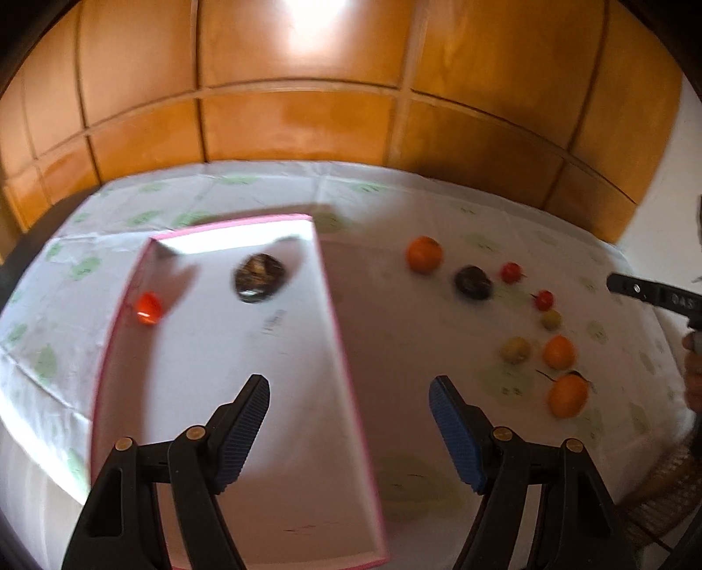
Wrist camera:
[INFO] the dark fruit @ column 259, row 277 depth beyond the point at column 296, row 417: 1.7 inches
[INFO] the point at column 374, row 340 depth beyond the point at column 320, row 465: 2.7 inches
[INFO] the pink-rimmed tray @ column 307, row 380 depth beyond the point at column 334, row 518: 2.3 inches
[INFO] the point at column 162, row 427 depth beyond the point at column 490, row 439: 3.0 inches
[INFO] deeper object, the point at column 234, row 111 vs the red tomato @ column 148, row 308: the point at column 234, row 111
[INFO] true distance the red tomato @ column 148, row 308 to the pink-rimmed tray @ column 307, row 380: 6.0 inches
